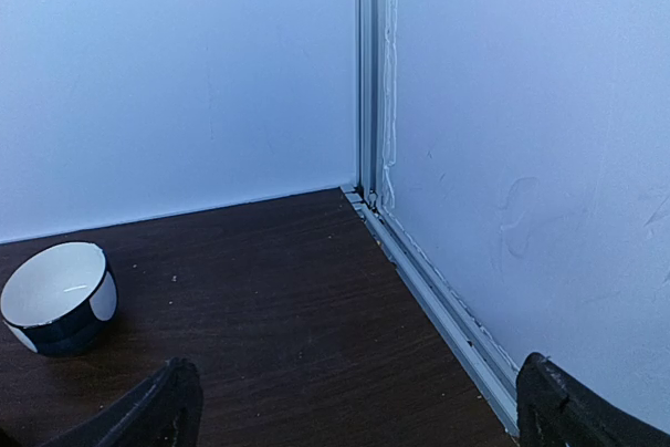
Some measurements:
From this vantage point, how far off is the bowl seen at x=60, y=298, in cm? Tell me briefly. That's 26.8 cm.
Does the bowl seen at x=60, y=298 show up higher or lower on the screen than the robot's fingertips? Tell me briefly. In the photo, the bowl seen at x=60, y=298 appears higher than the robot's fingertips.
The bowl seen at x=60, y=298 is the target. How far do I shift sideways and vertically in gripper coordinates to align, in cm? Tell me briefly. Shift 27.7 cm to the left and 12.0 cm down.
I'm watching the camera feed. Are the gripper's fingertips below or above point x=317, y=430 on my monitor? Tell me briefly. The gripper's fingertips appear above point x=317, y=430 in the picture.
